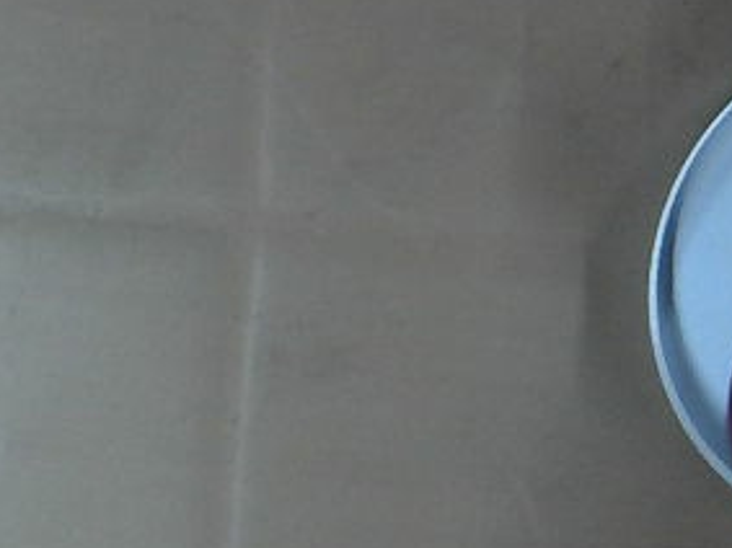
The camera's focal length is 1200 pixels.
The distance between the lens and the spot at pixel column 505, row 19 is 40.4 cm.
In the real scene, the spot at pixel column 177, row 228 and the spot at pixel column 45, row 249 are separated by 4.6 cm, point to point.
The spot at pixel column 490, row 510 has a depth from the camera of 43.7 cm.
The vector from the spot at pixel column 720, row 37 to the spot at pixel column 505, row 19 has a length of 7.3 cm.
